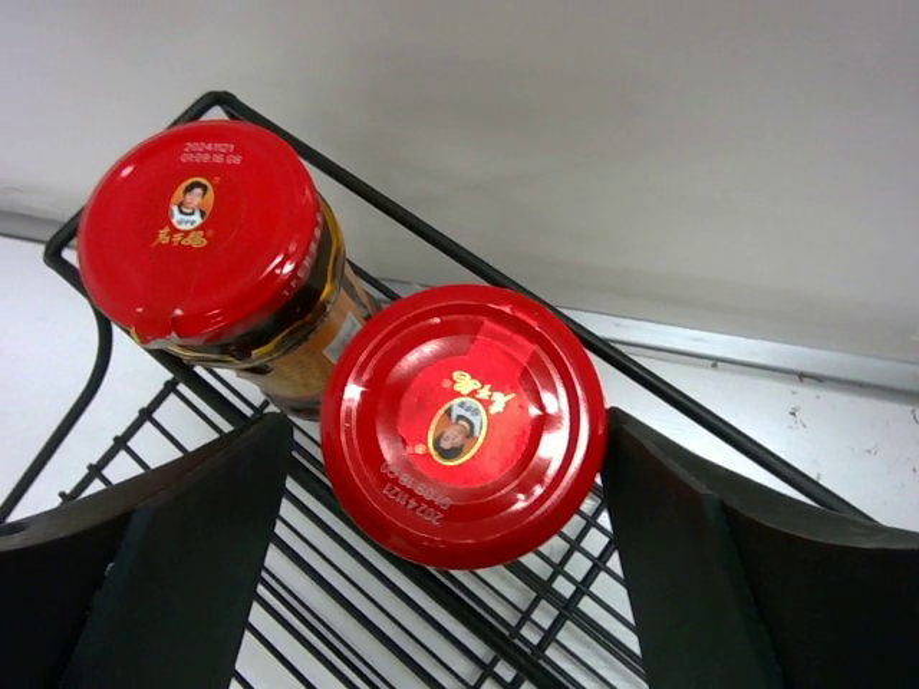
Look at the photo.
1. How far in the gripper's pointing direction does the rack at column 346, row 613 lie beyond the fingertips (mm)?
Roughly 25 millimeters ahead of the tips.
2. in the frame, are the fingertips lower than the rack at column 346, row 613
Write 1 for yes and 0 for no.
0.
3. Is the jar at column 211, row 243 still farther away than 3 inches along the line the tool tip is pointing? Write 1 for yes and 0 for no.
0
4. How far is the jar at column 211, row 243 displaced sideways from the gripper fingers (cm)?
6 centimeters left.
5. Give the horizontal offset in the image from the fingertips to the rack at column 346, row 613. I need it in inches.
Around 3 inches left.
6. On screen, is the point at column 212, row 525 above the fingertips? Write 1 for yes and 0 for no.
0.
